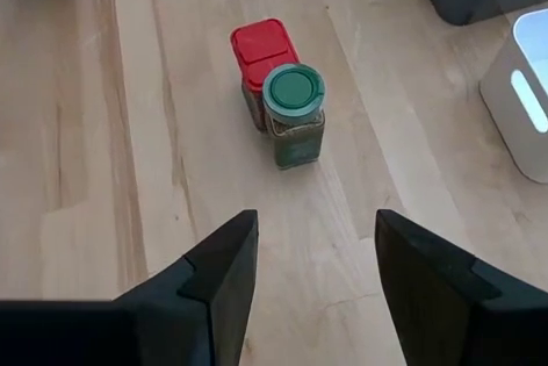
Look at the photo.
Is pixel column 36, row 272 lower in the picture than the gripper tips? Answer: Yes
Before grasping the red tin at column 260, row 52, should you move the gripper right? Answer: No
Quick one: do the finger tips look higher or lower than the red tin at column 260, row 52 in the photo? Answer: Lower
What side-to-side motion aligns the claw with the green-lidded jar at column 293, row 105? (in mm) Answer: Left 2 mm
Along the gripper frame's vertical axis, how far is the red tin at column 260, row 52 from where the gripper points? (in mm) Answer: Up 28 mm
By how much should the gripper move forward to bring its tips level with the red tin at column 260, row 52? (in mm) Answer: 225 mm
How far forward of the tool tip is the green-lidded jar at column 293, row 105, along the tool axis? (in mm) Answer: 164 mm
